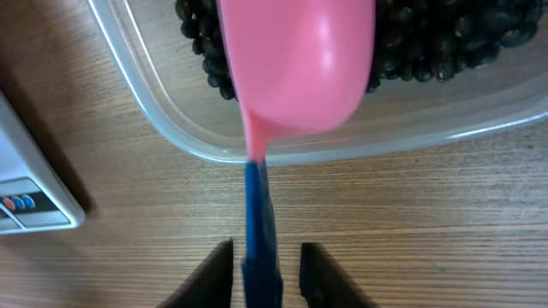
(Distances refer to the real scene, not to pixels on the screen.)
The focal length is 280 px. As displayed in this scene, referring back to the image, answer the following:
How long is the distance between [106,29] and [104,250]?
270 millimetres

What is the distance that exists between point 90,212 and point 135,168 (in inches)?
3.48

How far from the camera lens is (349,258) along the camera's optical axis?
218 millimetres

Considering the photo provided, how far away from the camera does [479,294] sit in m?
0.20

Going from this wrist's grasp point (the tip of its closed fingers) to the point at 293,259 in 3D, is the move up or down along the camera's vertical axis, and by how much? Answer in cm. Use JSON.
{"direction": "down", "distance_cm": 5.4}

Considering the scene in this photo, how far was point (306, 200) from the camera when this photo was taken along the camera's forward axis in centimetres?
20.2

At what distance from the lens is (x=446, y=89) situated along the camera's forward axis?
148mm

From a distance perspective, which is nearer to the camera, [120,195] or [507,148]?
[507,148]

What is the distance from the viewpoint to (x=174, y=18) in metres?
0.17

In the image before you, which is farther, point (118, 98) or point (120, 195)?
point (120, 195)

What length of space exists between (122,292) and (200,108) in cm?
26.7

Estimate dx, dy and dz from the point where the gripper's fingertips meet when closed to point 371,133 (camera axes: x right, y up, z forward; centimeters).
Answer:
(3.5, 4.2, 0.2)

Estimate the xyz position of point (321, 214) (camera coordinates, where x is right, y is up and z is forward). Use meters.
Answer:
(0.037, -0.045, 0.205)

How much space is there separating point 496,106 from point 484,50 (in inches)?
1.09

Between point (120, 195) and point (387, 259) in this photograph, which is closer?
point (387, 259)

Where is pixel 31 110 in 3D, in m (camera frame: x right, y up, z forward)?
(-0.197, 0.035, 0.225)

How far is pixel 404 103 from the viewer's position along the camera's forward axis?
0.513ft

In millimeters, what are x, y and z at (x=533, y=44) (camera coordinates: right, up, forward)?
(125, 52, 131)

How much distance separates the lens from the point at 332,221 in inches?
8.08

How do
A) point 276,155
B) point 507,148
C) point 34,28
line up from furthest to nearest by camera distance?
point 34,28, point 507,148, point 276,155

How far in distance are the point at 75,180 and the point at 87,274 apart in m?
0.14

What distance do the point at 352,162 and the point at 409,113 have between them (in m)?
0.04

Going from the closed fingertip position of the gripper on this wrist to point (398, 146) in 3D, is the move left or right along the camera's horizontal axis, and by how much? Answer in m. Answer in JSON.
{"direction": "right", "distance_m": 0.043}

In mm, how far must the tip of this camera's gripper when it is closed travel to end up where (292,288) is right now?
178

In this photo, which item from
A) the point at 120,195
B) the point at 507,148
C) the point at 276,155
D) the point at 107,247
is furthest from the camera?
the point at 107,247

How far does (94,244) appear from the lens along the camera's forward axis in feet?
0.95

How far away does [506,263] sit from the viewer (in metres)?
0.19
